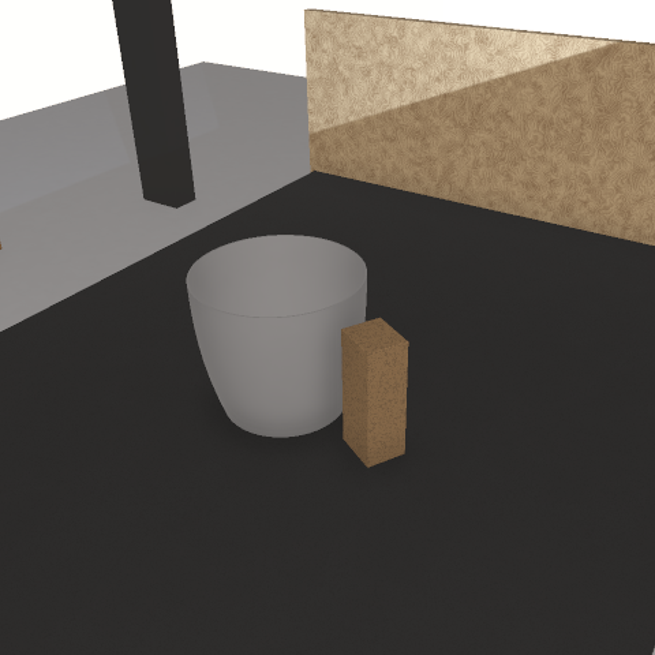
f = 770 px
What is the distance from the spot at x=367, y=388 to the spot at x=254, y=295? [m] Roughly 0.263 metres.
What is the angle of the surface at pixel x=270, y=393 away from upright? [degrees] Roughly 9 deg.
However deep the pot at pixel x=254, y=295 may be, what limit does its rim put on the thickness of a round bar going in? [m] Roughly 0.202 metres.
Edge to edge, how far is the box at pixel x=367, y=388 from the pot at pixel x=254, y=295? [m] Roughly 0.008 metres.
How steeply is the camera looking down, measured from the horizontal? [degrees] Roughly 31 deg.
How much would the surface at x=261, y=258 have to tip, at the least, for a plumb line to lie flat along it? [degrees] Roughly 2 deg.
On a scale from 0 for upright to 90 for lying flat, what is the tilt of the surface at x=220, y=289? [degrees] Roughly 4 deg.
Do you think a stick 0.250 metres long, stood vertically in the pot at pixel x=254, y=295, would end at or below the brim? No.
